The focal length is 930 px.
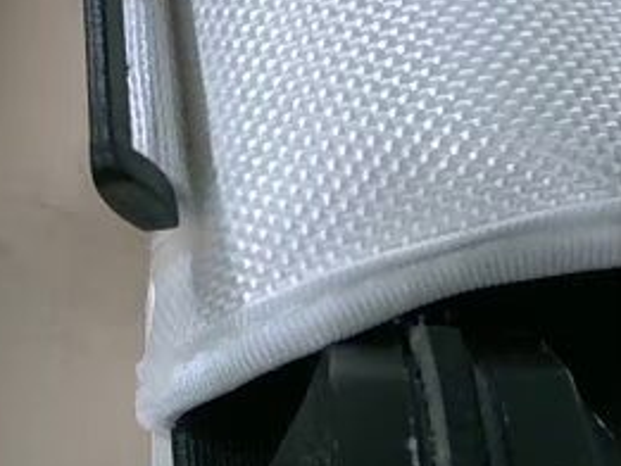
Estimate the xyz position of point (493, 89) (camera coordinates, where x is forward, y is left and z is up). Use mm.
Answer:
(90, -18, 14)

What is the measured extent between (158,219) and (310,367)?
0.069ft

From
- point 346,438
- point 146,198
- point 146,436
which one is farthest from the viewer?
point 146,436

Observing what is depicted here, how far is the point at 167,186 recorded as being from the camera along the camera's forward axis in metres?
0.091

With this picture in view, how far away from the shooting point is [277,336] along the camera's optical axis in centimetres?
8.6

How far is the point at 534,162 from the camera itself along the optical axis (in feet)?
0.285

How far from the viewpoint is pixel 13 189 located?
13.5 cm

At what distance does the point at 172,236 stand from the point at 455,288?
1.22 inches

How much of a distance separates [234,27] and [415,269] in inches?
1.42

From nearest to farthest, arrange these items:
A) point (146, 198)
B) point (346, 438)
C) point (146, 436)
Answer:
point (346, 438), point (146, 198), point (146, 436)

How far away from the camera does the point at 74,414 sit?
114mm

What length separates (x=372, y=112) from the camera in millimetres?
91

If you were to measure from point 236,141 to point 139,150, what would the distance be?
0.037 ft

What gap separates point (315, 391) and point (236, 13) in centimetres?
4.7

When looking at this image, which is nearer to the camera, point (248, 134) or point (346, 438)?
point (346, 438)

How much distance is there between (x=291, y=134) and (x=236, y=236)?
1.2 cm

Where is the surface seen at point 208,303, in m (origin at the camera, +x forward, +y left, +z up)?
(0.092, 0.010, -0.007)

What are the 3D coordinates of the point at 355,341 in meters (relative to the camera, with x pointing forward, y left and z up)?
(0.081, -0.004, -0.009)

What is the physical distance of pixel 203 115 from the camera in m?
0.100

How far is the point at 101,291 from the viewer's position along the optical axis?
0.125m

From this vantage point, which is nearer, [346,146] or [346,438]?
[346,438]

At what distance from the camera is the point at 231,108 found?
0.322 feet

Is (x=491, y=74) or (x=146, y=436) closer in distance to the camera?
(x=491, y=74)
